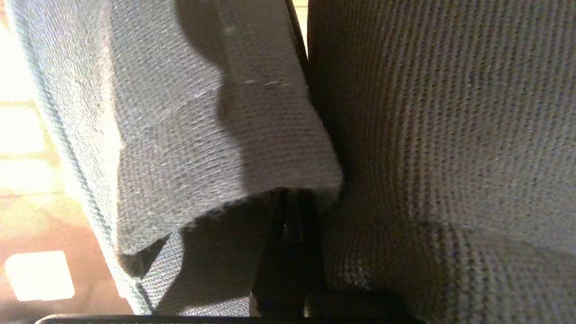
Question: is the spot at pixel (x=113, y=296) closer than 20 cm to the camera
Answer: No.

